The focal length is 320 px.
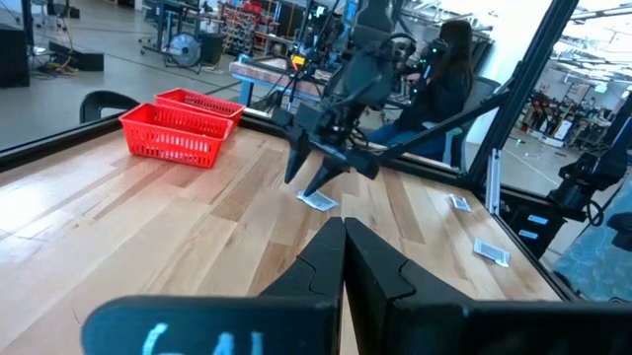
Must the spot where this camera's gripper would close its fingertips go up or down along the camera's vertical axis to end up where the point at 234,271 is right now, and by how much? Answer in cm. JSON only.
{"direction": "down", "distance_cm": 7.6}

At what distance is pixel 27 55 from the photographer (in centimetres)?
275.3

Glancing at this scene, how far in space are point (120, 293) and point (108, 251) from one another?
0.059 metres

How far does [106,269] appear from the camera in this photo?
29.0 centimetres

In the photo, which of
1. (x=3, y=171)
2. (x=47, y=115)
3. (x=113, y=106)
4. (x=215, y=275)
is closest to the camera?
(x=215, y=275)

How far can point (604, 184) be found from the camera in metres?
0.690

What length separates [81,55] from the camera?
331.0 centimetres

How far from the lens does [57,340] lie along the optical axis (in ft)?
0.740

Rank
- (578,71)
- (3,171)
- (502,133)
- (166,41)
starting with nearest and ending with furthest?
(3,171)
(502,133)
(578,71)
(166,41)

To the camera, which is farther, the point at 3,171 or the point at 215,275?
the point at 3,171

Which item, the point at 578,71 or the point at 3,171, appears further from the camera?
the point at 578,71

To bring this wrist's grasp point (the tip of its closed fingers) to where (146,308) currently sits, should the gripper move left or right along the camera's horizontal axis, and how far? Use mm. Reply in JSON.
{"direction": "left", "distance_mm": 28}

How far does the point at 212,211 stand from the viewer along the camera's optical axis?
0.420m

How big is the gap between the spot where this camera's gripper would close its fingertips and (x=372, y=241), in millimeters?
25

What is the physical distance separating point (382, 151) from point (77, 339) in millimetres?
677

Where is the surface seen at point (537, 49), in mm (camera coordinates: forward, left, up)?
(661, -459, 274)

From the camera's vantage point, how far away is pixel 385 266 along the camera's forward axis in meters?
0.070

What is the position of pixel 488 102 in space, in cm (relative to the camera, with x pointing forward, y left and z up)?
(71.0, -38.0, 17.6)

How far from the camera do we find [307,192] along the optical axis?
50.1cm

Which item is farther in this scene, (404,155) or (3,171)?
(404,155)

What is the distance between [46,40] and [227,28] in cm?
185.9

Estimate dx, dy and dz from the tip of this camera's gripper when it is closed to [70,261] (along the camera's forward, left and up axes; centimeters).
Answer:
(17.8, 23.5, -5.5)

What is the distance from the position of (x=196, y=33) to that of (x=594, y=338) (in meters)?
4.535

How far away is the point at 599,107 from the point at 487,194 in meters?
4.018

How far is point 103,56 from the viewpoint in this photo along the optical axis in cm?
369.1

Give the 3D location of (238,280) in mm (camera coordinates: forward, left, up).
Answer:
(322, 81, -101)

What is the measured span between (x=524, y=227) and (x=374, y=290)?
868 mm
